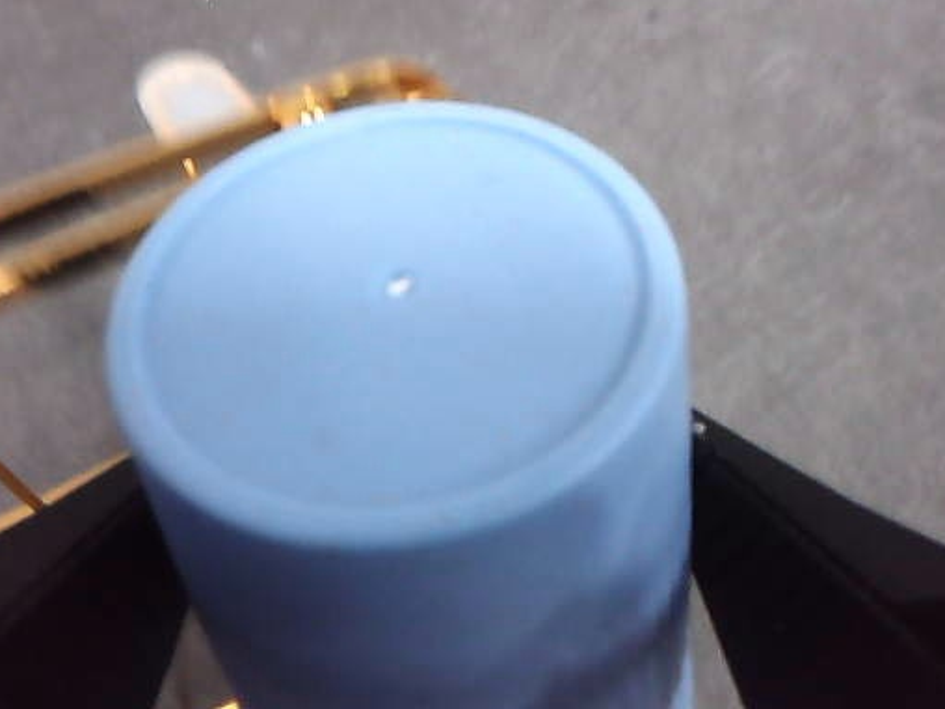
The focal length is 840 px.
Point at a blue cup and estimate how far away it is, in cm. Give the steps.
Position in the image: (399, 374)
Opposite edges: (116, 405), (689, 405)
Size in pixels = 689 - 116 = 573 px
Physical size ~ 5.5 cm
Distance = focal length * physical size / size in pixels = 840 * 5.5 / 573 = 8.1 cm
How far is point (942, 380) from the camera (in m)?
0.29
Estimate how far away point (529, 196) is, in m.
0.09
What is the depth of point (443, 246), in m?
0.09
